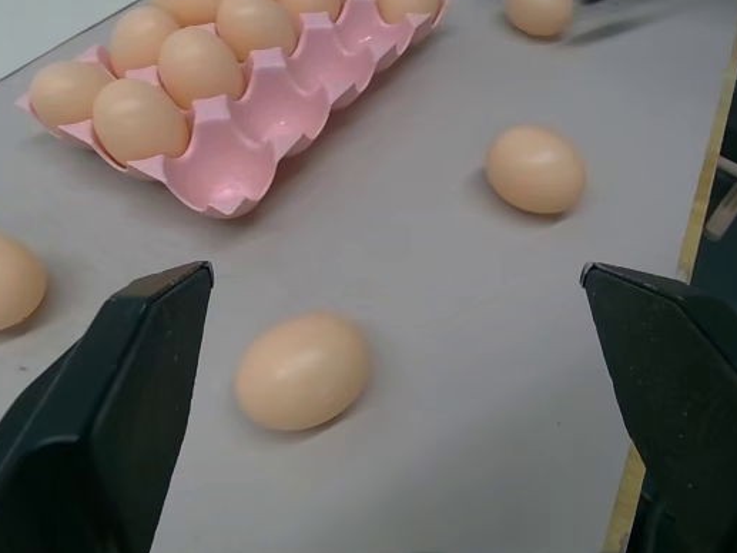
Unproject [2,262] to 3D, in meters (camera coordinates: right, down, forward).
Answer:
(-0.139, -0.005, 0.206)

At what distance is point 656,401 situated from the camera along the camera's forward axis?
8.4cm

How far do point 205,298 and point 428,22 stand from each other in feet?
0.964

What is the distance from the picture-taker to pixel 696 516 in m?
0.074

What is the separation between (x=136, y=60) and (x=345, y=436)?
0.214 m

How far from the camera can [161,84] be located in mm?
267

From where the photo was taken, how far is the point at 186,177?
9.77 inches

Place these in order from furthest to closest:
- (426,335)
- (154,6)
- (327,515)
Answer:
(154,6) > (426,335) > (327,515)

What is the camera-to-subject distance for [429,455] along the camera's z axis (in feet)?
0.648

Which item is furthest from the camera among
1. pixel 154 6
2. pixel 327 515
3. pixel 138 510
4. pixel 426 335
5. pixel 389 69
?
pixel 389 69

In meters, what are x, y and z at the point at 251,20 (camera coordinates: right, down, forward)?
(-0.061, -0.133, 0.283)

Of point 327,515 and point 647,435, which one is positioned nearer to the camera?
point 647,435

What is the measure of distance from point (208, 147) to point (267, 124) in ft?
0.116

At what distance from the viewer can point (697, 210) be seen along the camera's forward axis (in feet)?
0.913

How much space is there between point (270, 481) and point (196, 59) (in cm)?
19.3

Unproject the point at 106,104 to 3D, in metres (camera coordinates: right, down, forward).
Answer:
(-0.117, -0.076, 0.241)

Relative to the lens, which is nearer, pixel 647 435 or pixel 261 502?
pixel 647 435

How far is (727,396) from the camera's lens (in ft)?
0.225

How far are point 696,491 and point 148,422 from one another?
0.071 meters

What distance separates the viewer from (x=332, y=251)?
250mm

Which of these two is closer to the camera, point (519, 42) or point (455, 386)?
point (455, 386)

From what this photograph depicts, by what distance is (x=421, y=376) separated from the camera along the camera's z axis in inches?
8.50

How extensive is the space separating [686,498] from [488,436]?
12.9 cm
